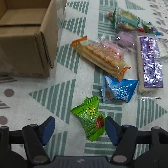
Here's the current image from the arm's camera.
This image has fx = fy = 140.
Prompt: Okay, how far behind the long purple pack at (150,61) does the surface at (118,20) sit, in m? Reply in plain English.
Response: The camera's distance to the surface at (118,20) is greater than its distance to the long purple pack at (150,61) by 0.04m.

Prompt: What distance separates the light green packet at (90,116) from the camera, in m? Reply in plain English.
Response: Looking through the camera, the light green packet at (90,116) is about 0.18m away.

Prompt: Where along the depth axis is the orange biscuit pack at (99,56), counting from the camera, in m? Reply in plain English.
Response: From the viewpoint of this photo, the orange biscuit pack at (99,56) is 0.21m away.

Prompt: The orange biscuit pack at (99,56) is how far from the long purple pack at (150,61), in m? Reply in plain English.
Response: The 3D distance between the long purple pack at (150,61) and the orange biscuit pack at (99,56) comes to 0.10m.

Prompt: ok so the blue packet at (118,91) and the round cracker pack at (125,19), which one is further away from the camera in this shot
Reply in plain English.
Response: Between the blue packet at (118,91) and the round cracker pack at (125,19), the one lying at greater depth is the round cracker pack.

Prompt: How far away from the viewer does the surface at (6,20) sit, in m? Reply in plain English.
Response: Relative to the camera, the surface at (6,20) sits at a depth of 0.25m.

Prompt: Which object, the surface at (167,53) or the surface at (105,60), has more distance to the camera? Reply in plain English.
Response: Of the pair the surface at (167,53) and the surface at (105,60), the one farther out is the surface at (167,53).

